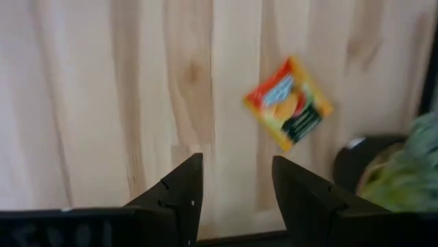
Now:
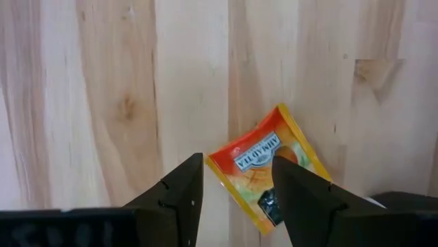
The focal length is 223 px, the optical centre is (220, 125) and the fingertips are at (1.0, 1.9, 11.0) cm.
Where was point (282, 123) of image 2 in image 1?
[295, 68]
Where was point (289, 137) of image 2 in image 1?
[299, 78]
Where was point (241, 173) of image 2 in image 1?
[268, 107]
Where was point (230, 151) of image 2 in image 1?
[261, 91]
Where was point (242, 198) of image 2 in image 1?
[269, 126]
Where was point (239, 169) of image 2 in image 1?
[267, 104]
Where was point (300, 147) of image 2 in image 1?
[308, 85]
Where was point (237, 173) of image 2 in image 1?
[266, 107]
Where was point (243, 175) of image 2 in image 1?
[270, 109]
